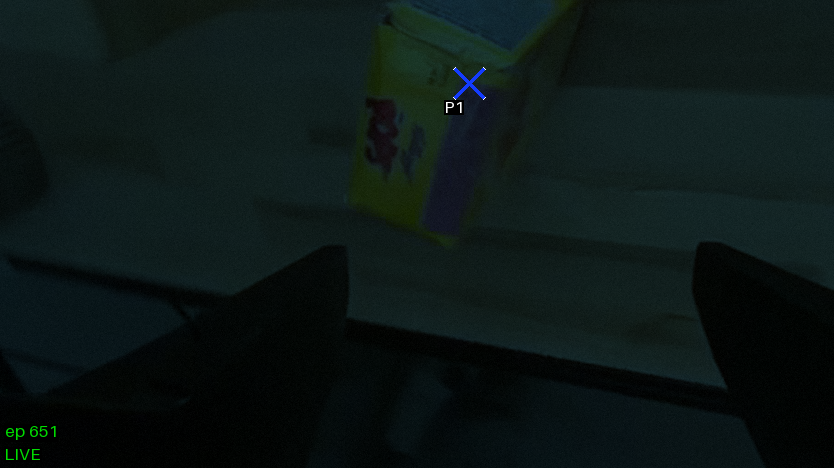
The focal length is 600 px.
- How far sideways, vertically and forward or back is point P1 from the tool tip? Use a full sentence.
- The end effector reaches point P1 with its fingertips after moving 0.011 metres left, 0.019 metres up and 0.065 metres forward.
